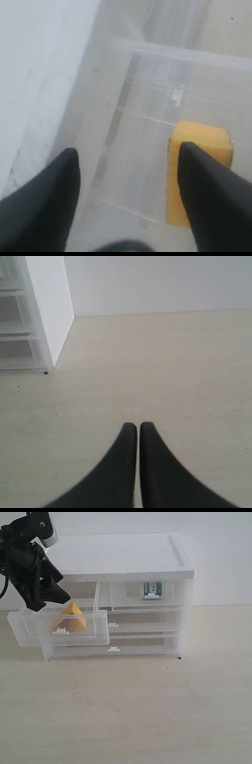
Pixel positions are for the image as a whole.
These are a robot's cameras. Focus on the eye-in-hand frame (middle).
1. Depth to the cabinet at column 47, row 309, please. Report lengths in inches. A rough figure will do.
18
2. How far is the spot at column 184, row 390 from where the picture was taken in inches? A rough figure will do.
16
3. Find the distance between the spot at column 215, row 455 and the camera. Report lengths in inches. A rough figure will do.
12
